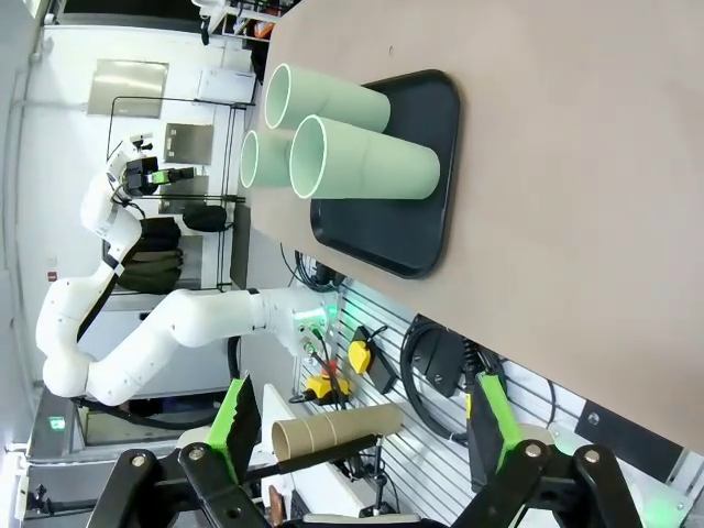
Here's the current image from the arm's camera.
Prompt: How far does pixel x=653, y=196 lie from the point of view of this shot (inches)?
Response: Looks like 9.7 inches.

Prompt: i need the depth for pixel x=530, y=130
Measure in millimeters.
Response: 345 millimeters.

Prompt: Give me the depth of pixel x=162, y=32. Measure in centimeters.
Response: Somewhere near 320.6 centimeters.

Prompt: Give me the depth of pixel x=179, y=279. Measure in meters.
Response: The depth is 4.153 meters.

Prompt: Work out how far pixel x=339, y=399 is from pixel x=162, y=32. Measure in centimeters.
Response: My estimate is 411.8 centimeters.

